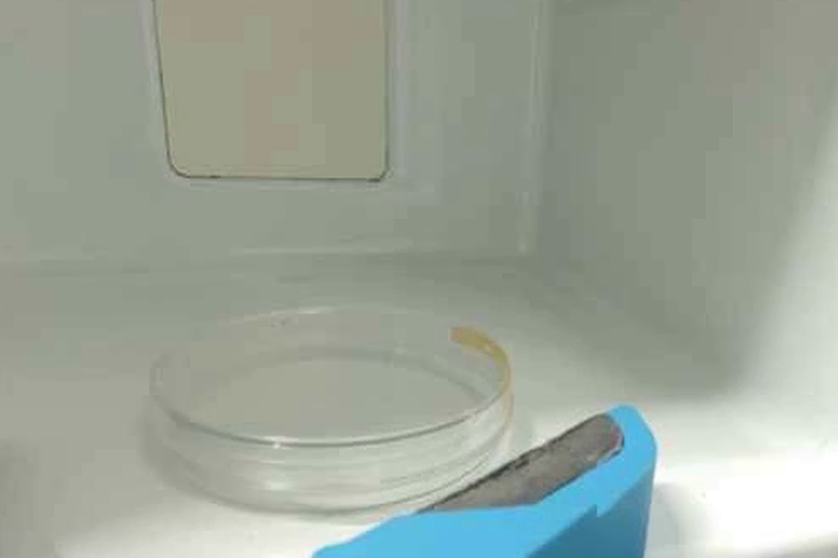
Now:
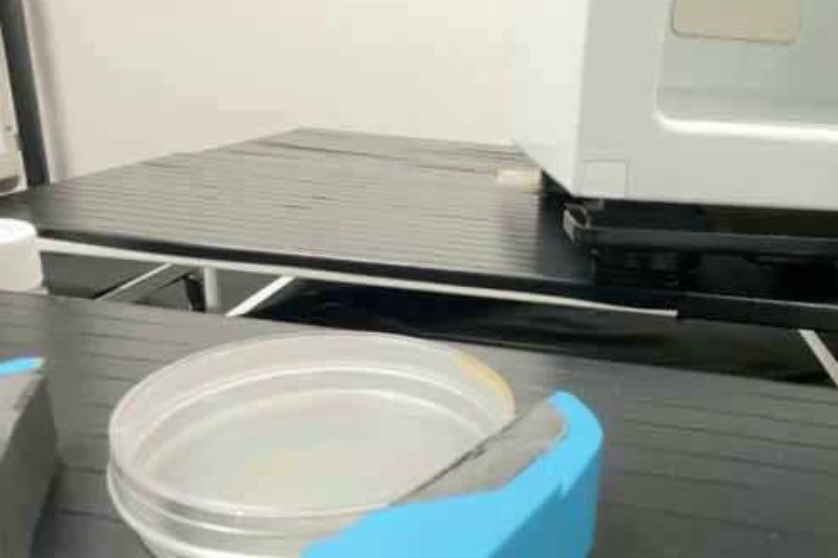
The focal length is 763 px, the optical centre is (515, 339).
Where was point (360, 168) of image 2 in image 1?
out of view
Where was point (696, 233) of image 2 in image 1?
out of view
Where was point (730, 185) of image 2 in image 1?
out of view
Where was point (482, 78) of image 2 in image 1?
hidden
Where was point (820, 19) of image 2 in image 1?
[413, 141]
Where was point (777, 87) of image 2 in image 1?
[372, 239]
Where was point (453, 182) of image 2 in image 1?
out of view
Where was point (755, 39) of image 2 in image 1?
[323, 174]
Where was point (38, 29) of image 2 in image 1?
out of view
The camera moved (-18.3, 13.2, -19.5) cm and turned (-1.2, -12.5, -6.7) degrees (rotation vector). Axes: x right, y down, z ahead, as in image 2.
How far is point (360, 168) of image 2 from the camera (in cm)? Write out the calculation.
Match in image 1: out of view, so can't triangulate
Depth ≈ 64.8 cm
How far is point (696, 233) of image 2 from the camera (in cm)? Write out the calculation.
Match in image 1: out of view, so can't triangulate
Depth ≈ 34.3 cm
